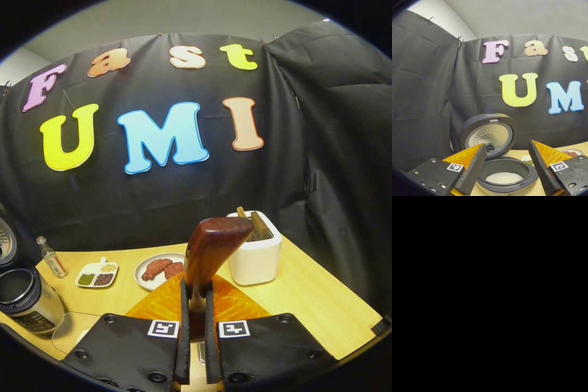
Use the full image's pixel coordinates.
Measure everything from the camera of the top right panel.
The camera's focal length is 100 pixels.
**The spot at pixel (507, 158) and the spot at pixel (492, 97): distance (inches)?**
24.2 inches

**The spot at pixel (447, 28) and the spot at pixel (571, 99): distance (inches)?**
98.0 inches

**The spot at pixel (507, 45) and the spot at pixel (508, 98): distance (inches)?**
27.4 inches

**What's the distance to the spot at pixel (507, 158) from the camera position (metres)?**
0.376 metres

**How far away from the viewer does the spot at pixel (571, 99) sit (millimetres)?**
663 millimetres

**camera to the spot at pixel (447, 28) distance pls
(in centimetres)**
143.7 centimetres

